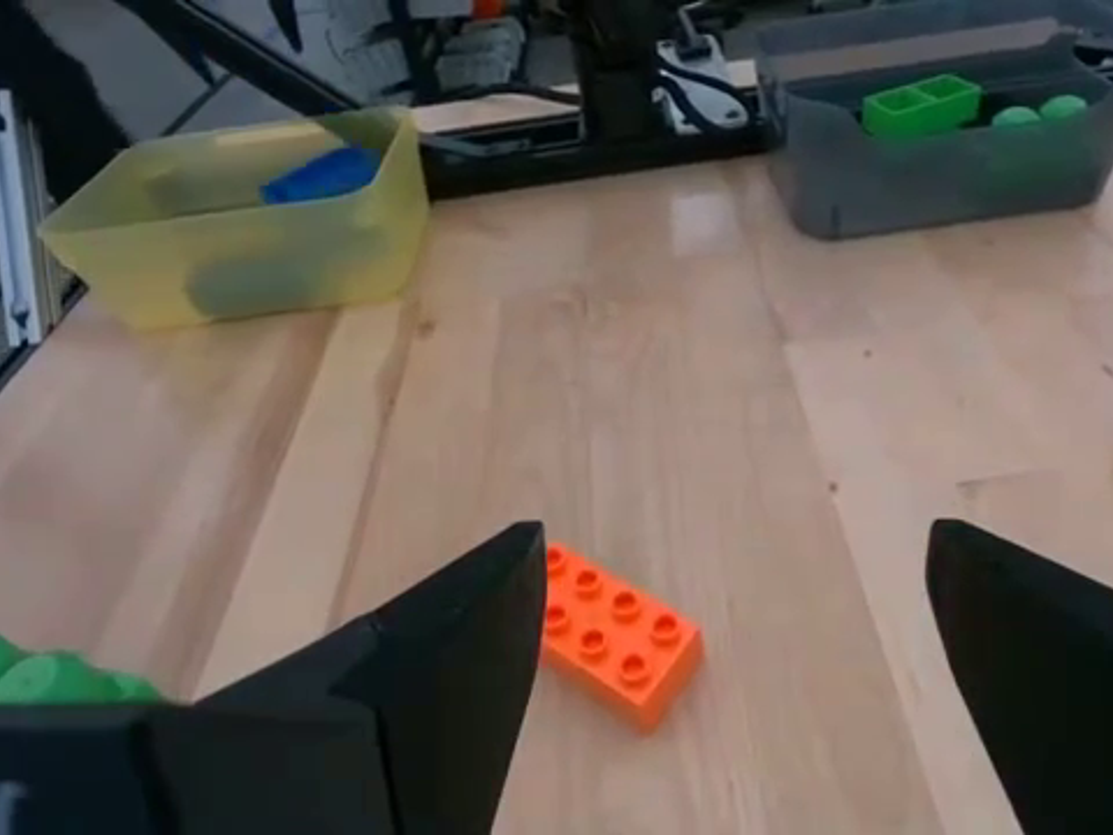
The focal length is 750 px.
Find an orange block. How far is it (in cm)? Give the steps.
Pixel: (608, 632)
Edge pixels: (573, 677), (636, 589)
Size in the image = sqrt((636 - 573)^2 + (677 - 589)^2) = 108 px
Physical size: about 3.3 cm
Depth = focal length * physical size / size in the image = 750 * 3.3 / 108 = 22.9 cm
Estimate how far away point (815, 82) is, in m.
0.471
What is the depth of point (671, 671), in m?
0.222
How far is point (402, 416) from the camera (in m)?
0.346
